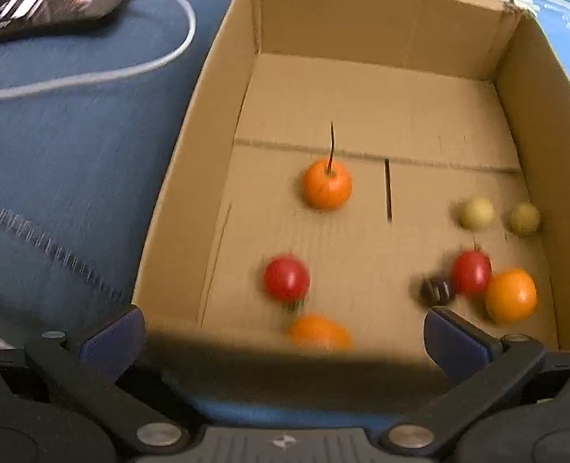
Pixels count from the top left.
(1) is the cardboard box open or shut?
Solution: open
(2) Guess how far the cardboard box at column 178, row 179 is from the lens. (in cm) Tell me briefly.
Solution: Looks like 23.5 centimeters.
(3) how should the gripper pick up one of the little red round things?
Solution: gently, with a light squeeze
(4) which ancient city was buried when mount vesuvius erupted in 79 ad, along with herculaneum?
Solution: pompeii
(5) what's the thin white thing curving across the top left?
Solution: a white cable
